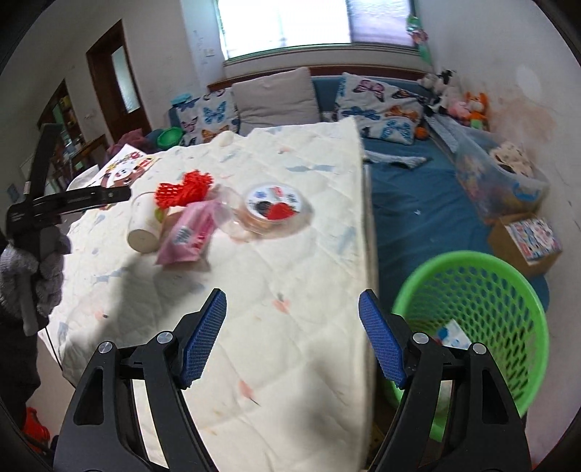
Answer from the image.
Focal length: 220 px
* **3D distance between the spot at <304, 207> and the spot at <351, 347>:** 0.20m.
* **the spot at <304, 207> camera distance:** 0.32m.
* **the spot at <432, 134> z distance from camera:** 1.12m.
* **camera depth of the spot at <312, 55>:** 1.65m.
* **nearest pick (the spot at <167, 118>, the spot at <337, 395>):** The spot at <337, 395>.
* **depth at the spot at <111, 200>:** 0.19m.
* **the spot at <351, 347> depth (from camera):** 0.17m.
